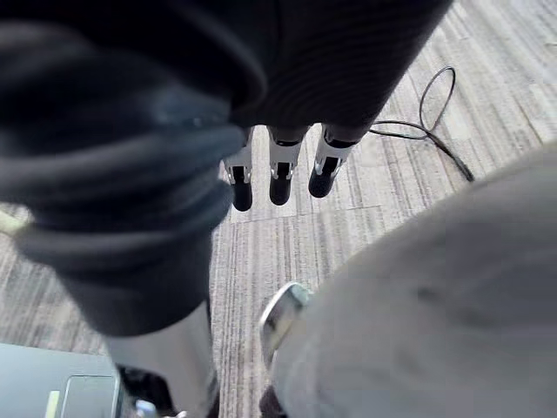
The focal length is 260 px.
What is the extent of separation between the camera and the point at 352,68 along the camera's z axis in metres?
0.061

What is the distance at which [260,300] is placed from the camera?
486 mm

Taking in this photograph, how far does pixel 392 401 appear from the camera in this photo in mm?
100

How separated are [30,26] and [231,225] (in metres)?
0.543

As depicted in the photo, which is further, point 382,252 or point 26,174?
point 382,252

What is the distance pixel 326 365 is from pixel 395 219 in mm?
443

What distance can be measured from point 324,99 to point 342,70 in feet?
0.035

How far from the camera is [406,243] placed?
17.9 centimetres

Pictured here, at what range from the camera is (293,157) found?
0.485 feet

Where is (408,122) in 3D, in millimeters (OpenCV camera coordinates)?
(307, -214, 585)

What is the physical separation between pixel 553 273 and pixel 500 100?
2.099 ft

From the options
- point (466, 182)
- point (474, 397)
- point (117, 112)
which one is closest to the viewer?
point (117, 112)

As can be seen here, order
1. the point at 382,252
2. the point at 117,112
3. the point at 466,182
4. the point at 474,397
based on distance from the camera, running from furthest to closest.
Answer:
1. the point at 466,182
2. the point at 382,252
3. the point at 474,397
4. the point at 117,112

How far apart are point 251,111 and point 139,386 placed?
0.221 ft

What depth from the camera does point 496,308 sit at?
0.124m

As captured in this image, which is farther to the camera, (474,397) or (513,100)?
(513,100)

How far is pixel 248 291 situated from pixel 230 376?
14.1 centimetres

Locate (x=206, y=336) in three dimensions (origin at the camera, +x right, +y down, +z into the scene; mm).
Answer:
(-16, 31, 69)

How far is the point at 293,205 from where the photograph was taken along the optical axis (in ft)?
1.852

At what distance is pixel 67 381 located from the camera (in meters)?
0.360

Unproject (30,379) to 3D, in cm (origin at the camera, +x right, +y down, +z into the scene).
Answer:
(-29.2, 19.6, 31.6)

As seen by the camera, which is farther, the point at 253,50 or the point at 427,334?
the point at 427,334

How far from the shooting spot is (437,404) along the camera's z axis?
3.78 inches
